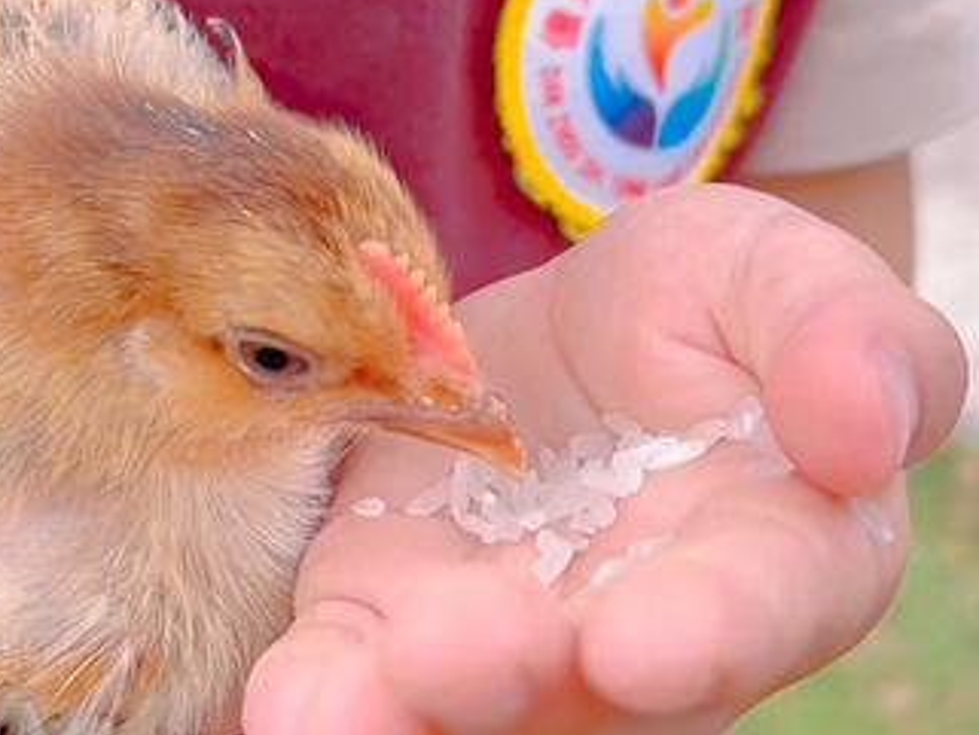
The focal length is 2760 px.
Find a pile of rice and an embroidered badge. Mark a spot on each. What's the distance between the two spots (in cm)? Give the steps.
Pile of rice: pixel (593, 486), depth ≈ 27.5 cm
Embroidered badge: pixel (638, 35), depth ≈ 35.3 cm
Offset across the image ≈ 5.5 cm
Depth offset = 35.3 - 27.5 = 7.8 cm
Total distance = √(offset across the image² + depth offset²) = √(5.5² + 7.8²) = 9.5 cm
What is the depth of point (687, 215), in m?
0.275
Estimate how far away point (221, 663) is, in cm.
30.3
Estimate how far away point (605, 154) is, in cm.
36.2
